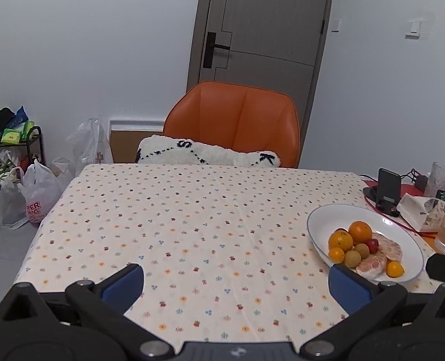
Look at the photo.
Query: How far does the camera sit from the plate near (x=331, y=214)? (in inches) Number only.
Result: 18.3
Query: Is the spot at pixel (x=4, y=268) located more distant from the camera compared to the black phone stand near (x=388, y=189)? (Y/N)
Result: Y.
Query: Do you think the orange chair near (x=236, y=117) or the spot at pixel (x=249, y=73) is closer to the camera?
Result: orange chair near (x=236, y=117)
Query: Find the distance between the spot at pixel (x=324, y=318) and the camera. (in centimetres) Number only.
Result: 29.2
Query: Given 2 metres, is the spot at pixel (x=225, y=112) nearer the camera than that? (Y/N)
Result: Y.
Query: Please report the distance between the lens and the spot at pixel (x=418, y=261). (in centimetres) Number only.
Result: 35.0
